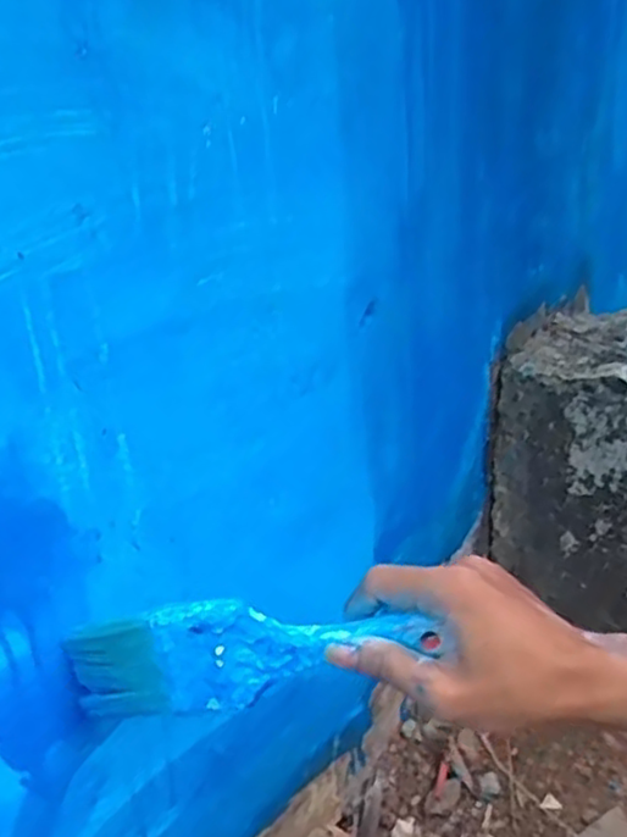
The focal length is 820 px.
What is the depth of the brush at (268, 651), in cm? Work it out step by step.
Opposite edges: (76, 683), (438, 621)
Physical span across the view ≈ 18.8 cm
Span in the image = √((438 - 76)² + (683 - 621)²) = 367 px
Depth = focal length × physical span / span in the image = 820 × 18.8 / 367 = 42.0 cm
